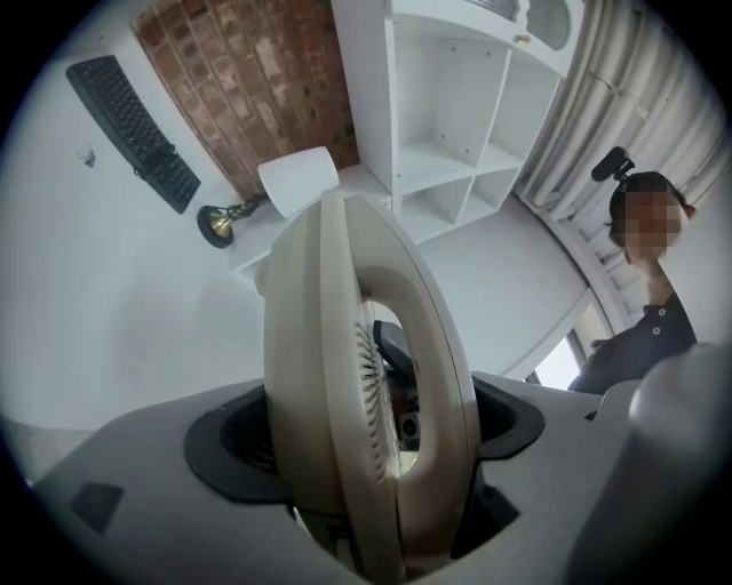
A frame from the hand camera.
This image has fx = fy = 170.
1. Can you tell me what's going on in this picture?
A gripper holds a cream telephone-like object in a white room with a brick wall section, shelves, a keyboard on a white surface, and a person standing at the right.
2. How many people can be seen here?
There is one person in view.
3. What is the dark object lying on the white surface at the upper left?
A black computer keyboard.
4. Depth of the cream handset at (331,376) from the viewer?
5.5 cm
